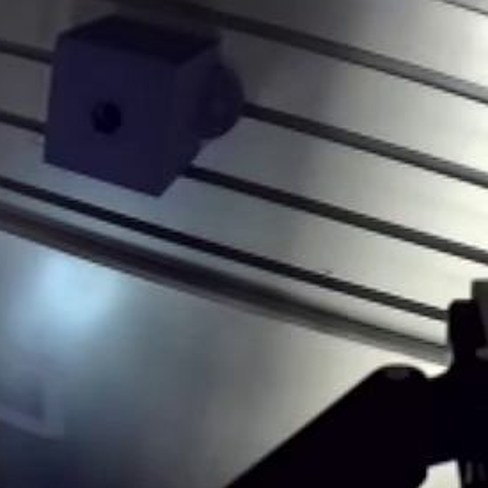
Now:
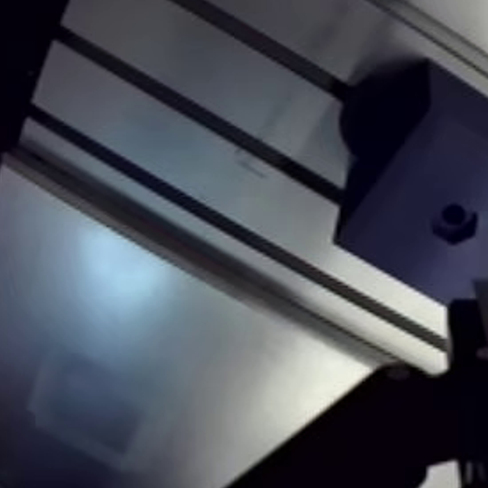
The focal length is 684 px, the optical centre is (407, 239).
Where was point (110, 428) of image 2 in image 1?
[28, 398]
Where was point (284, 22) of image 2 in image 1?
[19, 27]
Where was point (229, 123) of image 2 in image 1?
[18, 114]
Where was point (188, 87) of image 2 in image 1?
out of view
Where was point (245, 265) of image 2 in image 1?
[62, 222]
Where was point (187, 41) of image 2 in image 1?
out of view
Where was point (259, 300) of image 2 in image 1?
[76, 248]
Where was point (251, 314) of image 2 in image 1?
[72, 261]
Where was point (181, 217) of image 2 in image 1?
[12, 197]
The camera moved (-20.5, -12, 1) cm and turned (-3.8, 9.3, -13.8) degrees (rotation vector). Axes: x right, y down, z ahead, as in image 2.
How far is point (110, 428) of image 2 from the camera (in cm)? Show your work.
In image 1: (28, 398)
Lens distortion: too large to triangulate
Depth by eye: about 43.4 cm
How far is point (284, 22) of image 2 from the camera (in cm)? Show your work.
In image 1: (19, 27)
Lens distortion: too large to triangulate
Depth by eye: about 31.0 cm
